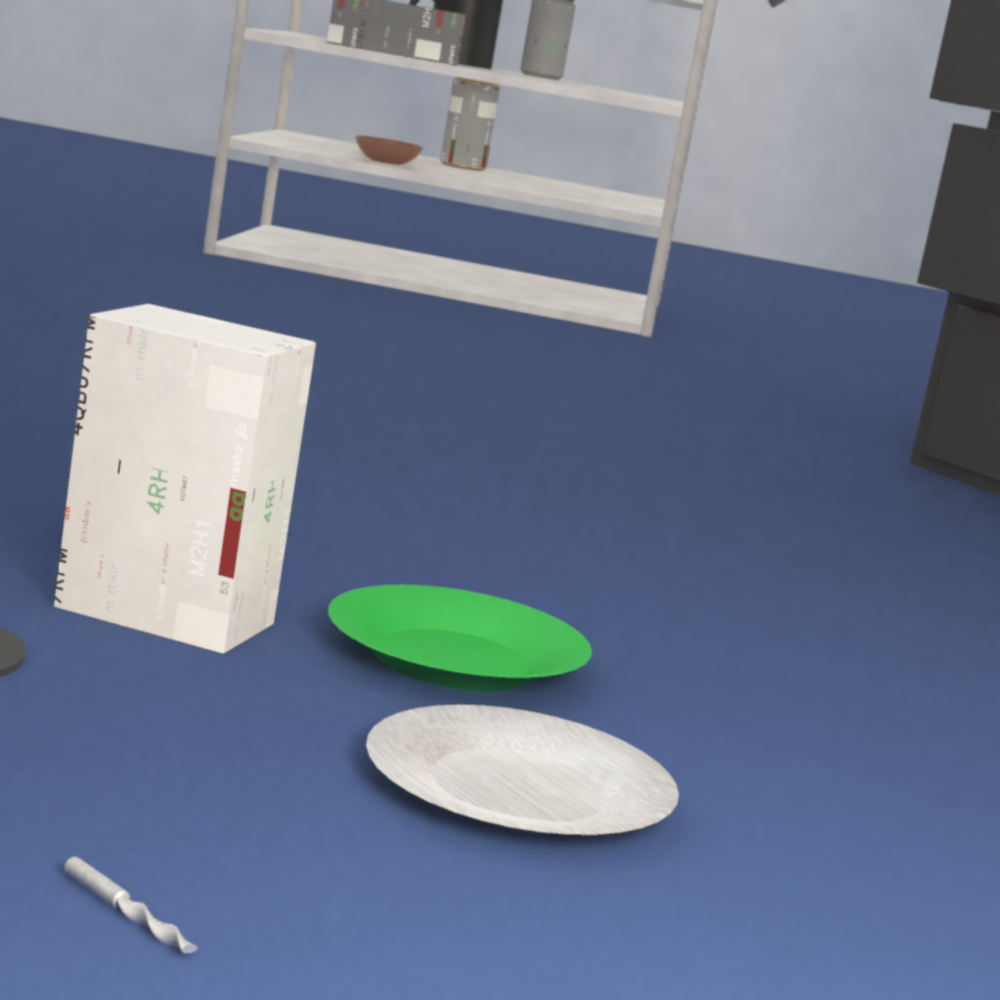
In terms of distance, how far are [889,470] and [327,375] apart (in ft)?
1.821

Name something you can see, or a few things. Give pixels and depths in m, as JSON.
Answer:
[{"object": "plate", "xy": [522, 769], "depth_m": 0.932}]

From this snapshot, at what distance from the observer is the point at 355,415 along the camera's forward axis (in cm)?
168.1

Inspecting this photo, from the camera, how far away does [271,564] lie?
1.065 metres

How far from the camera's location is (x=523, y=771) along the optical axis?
3.049 feet

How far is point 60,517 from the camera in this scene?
48.20 inches

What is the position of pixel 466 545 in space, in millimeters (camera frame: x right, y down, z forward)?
(-23, 32, 1327)

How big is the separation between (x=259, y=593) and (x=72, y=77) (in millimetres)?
3037

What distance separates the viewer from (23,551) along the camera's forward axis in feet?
3.749

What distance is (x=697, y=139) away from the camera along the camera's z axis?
375.2cm

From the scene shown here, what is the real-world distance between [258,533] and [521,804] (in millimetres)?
238

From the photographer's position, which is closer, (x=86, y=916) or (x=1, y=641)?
(x=86, y=916)

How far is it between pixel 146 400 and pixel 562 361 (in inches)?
46.17

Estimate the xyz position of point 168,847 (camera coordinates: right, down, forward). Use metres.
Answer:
(-0.138, 0.144, 0.791)

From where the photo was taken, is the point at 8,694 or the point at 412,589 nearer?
the point at 8,694

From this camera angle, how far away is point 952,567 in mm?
1513

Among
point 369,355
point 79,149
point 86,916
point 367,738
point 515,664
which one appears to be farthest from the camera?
point 79,149

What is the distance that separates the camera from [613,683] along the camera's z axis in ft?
3.589
